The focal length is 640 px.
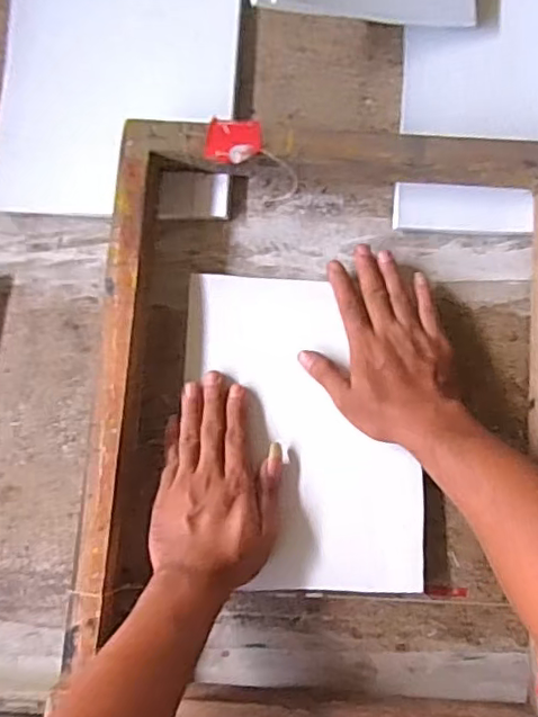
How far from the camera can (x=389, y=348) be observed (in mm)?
540

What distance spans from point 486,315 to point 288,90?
11.40 inches

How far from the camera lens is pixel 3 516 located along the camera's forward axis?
59.8 centimetres

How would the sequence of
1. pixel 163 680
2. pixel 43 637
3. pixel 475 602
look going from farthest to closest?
pixel 43 637
pixel 475 602
pixel 163 680

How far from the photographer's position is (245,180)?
61.6cm

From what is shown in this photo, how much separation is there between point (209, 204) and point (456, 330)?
257 millimetres

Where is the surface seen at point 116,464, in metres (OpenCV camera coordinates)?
(-0.121, 0.087, 0.547)

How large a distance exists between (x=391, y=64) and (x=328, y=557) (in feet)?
1.51

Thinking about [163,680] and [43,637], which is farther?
[43,637]

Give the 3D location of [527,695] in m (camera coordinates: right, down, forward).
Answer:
(0.213, 0.278, 0.501)

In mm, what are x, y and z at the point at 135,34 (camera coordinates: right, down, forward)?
(-123, -310, 642)

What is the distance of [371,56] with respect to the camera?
2.017 feet

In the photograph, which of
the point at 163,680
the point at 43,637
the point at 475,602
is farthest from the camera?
the point at 43,637

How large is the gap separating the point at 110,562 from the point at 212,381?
0.17 meters

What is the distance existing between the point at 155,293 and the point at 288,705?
36.9cm

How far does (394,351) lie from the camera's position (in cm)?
53.7

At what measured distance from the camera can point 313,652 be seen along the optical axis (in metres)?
0.54

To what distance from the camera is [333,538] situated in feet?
1.80

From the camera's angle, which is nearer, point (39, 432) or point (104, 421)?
point (104, 421)

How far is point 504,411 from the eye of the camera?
0.55m

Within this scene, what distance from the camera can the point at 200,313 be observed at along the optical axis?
59.4cm

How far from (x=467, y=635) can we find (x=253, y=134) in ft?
1.55

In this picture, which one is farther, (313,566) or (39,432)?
(39,432)
